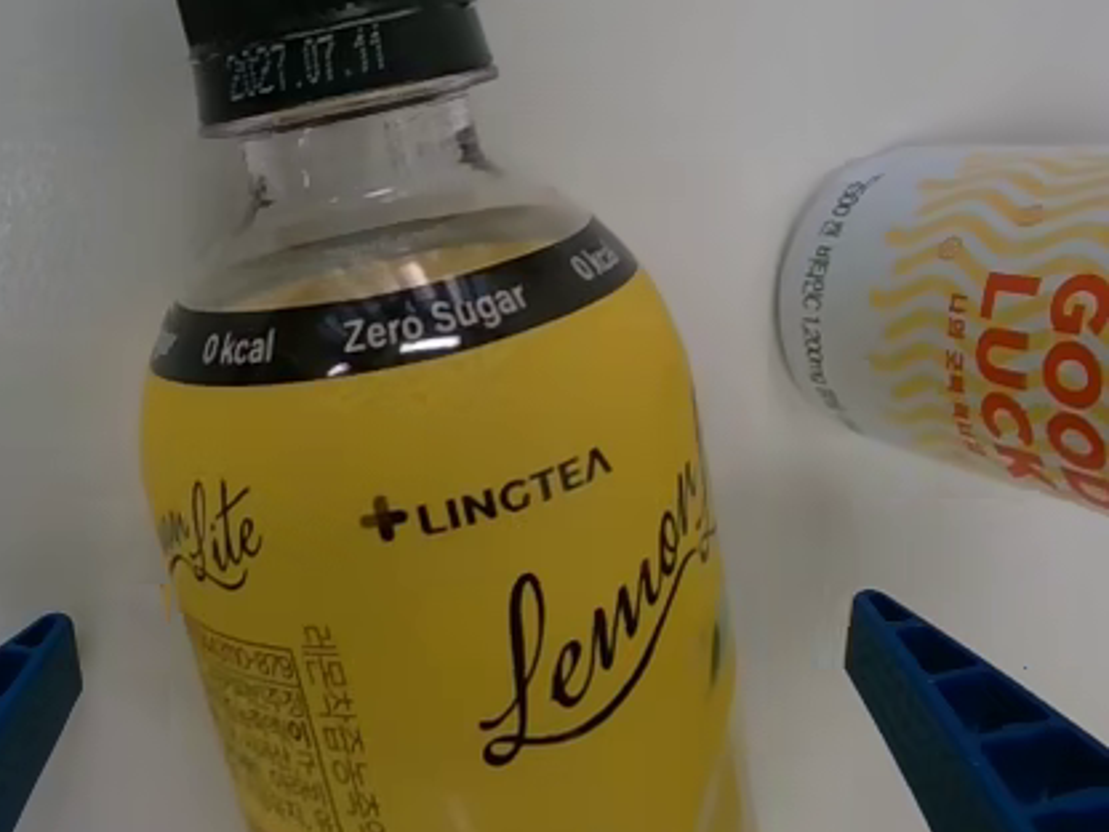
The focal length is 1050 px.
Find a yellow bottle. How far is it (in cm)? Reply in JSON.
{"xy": [470, 652], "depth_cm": 9.6}
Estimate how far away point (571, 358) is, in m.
0.097
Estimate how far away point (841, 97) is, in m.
0.182
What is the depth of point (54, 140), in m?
0.133
